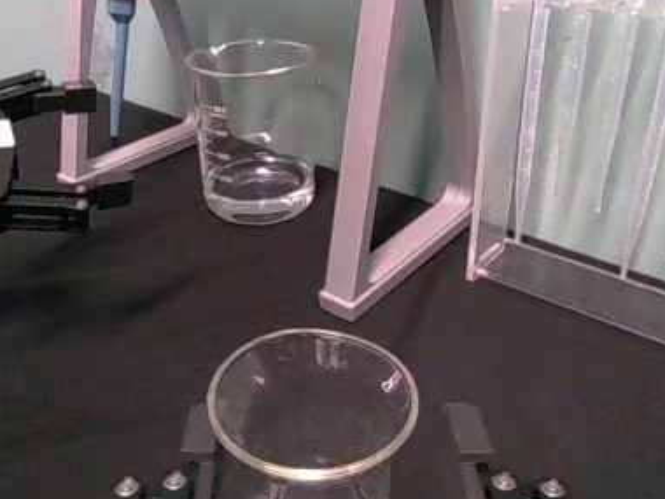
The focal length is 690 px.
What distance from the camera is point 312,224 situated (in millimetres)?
499

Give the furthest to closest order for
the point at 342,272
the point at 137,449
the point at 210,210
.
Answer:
1. the point at 210,210
2. the point at 342,272
3. the point at 137,449

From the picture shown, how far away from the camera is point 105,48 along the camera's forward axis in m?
0.68

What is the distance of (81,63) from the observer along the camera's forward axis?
51.5 centimetres

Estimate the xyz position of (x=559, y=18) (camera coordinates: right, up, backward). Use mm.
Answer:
(131, 134, -397)

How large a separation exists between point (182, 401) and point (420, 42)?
28.9cm

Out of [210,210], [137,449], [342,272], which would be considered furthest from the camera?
[210,210]

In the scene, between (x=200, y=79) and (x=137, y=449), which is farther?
(x=200, y=79)

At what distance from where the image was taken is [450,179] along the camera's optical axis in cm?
49.1

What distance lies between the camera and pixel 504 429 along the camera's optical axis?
0.33 meters

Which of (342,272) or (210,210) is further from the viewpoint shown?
(210,210)

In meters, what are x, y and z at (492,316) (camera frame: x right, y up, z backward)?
(0.093, -0.038, -0.407)

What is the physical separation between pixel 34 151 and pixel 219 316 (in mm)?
322

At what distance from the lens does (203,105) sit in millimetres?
464

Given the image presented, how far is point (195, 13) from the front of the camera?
61.6 centimetres

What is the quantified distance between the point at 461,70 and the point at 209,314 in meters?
0.21

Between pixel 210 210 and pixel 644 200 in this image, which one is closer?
pixel 644 200

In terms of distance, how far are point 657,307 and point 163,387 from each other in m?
0.28

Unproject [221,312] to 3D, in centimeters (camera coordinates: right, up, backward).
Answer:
(-6.6, -3.7, -41.1)

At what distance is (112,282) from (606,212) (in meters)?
0.32

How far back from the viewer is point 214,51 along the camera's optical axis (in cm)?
50.5

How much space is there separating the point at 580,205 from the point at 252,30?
12.17 inches

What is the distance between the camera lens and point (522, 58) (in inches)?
15.19
